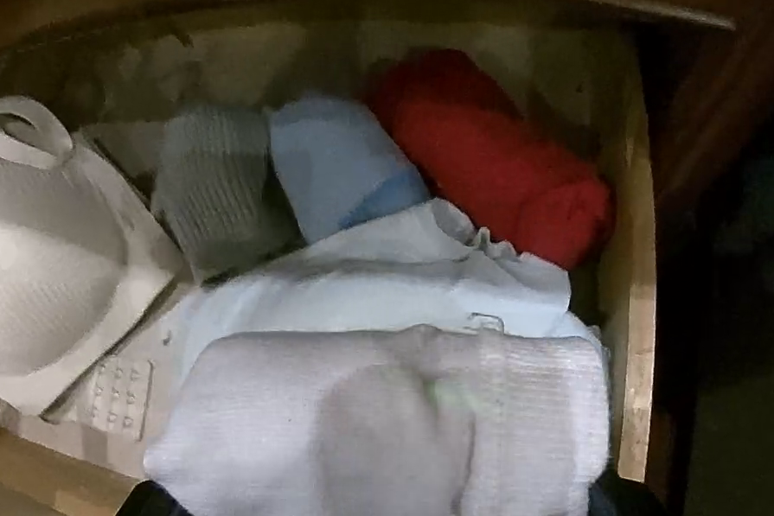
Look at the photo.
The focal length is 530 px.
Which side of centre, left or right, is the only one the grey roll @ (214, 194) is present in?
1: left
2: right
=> 1
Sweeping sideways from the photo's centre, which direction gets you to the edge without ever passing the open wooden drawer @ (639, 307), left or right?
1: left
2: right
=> 1
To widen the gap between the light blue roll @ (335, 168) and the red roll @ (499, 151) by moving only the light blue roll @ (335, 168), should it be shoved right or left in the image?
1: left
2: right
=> 1
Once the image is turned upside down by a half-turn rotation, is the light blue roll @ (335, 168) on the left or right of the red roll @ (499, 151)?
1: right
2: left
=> 1
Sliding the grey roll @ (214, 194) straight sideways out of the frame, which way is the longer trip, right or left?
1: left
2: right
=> 2
